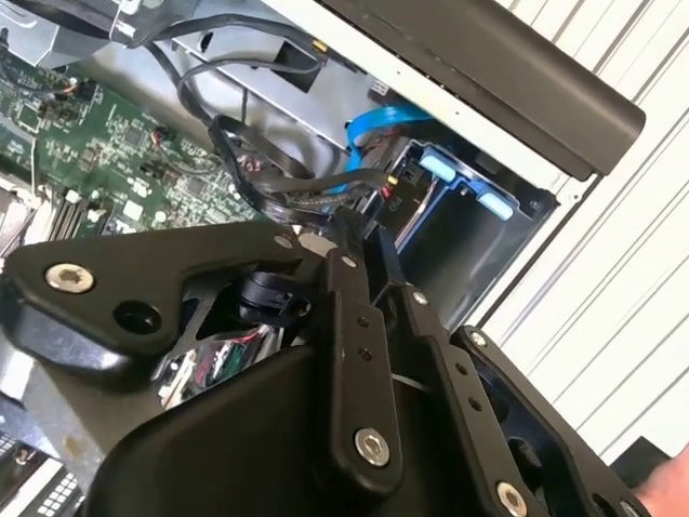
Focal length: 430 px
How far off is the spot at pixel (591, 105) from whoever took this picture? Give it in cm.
about 17.0 cm
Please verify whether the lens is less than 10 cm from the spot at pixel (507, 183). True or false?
false
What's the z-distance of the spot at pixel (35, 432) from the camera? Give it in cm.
about 7.2 cm
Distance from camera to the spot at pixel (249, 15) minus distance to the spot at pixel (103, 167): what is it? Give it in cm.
about -11.6 cm
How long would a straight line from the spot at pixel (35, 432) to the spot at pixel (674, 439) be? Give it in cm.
about 67.5 cm
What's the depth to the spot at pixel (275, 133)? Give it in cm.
about 33.1 cm
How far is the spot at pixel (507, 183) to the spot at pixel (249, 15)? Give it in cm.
about 15.5 cm
